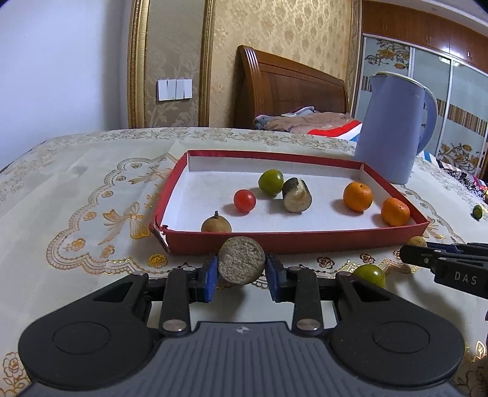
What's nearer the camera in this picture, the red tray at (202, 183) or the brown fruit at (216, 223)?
The brown fruit.
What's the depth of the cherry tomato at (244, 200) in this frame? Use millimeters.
263 mm or so.
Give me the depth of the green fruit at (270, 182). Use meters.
About 0.297 m.
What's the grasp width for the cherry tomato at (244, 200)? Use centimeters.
That'd be about 2.5 cm.
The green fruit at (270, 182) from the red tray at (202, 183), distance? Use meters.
About 0.097 m apart.
